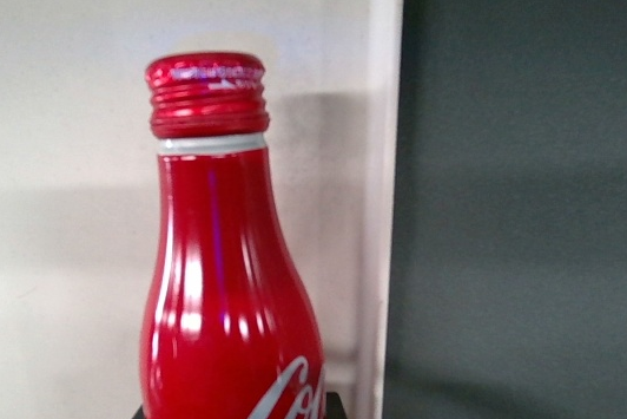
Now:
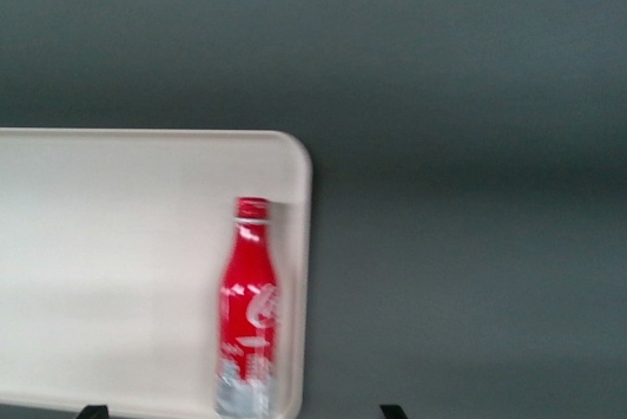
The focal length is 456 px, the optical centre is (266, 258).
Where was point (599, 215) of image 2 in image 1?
out of view
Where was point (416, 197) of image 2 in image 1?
out of view
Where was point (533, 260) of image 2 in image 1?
out of view
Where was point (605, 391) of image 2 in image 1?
out of view
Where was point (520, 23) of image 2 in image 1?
out of view
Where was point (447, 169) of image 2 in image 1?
out of view
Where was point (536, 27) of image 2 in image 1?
out of view
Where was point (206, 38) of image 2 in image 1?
out of view
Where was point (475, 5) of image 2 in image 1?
out of view
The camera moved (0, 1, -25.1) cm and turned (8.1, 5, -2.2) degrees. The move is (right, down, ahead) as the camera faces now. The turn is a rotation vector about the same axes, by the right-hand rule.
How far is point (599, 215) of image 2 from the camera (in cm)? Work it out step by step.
Same point in image 1: out of view, so can't triangulate
Depth ≈ 37.4 cm
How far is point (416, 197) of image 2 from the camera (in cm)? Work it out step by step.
Same point in image 1: out of view, so can't triangulate
Depth ≈ 39.2 cm
